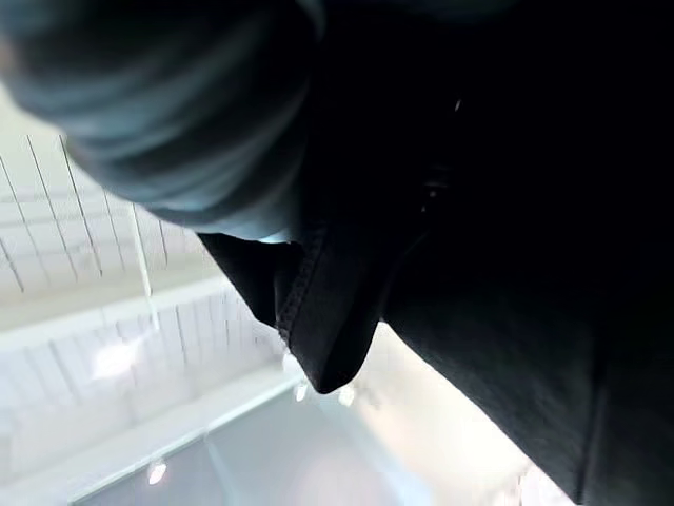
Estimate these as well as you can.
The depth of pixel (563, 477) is 7.2 cm.
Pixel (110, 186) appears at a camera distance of 6.4 cm.
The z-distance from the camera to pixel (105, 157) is 5.9 cm.
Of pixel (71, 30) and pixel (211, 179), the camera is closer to pixel (71, 30).
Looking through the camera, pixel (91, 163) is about 6.1 cm away.
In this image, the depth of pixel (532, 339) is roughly 6.7 cm.
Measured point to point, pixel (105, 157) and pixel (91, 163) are 0.5 cm apart.
